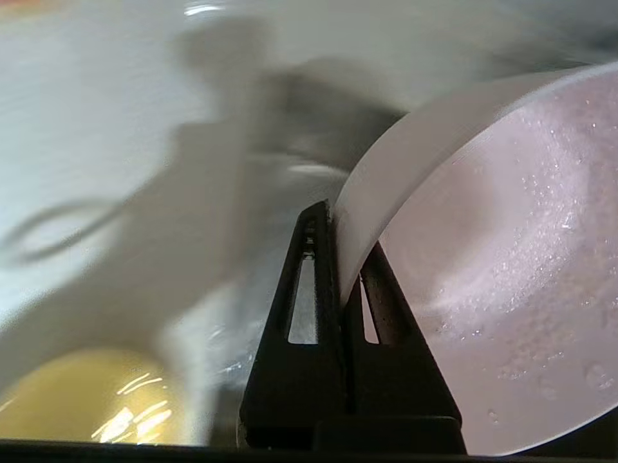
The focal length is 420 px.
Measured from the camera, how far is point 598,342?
0.170m

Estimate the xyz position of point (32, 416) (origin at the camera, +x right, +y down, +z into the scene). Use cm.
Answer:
(-19.8, 13.3, 28.4)

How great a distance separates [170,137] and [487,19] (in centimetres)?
36.9

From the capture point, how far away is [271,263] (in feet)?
1.216

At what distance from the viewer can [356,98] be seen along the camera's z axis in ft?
1.346

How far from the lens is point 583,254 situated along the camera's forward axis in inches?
6.87

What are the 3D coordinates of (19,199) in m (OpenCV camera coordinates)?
(-0.218, -0.024, 0.301)

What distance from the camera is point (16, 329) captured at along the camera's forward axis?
0.295 meters

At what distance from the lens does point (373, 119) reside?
42.5 cm

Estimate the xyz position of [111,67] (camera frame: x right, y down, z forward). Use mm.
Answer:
(-161, -134, 331)

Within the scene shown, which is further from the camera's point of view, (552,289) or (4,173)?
(4,173)

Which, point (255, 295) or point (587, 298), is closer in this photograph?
point (587, 298)

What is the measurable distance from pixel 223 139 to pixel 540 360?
0.927ft

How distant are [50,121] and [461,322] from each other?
321 millimetres

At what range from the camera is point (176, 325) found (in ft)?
1.081

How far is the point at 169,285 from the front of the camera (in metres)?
0.330

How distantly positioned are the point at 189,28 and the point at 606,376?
0.372 m

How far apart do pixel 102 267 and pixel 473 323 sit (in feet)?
0.877

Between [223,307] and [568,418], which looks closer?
[568,418]

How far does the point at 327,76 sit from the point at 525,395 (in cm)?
32.1

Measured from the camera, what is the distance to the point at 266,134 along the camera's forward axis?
1.228 ft
